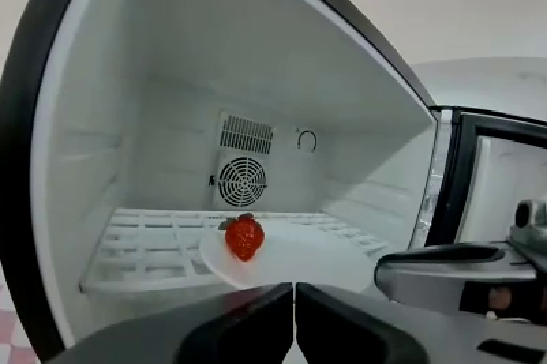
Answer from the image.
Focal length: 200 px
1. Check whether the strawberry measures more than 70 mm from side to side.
No
